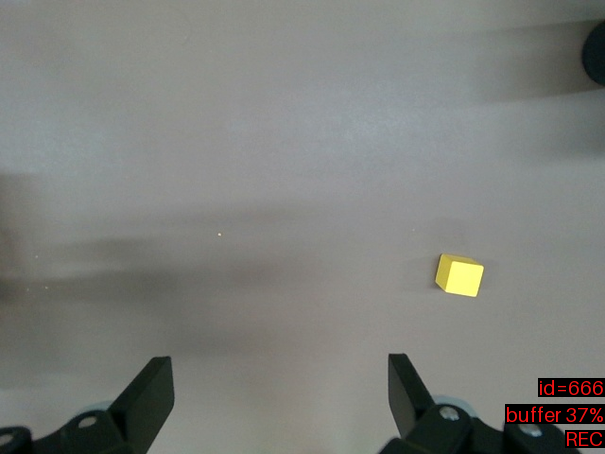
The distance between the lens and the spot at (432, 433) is 10 cm.
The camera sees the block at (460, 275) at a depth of 55 cm.
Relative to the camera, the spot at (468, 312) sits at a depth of 61 cm.
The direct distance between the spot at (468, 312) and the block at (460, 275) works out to 10 cm.
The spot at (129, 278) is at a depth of 61 cm.
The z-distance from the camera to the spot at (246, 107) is 56 cm.
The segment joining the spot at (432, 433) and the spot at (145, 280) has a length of 60 cm.
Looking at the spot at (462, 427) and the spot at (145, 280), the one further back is the spot at (145, 280).
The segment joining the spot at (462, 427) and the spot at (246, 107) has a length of 53 cm.
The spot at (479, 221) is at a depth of 58 cm.
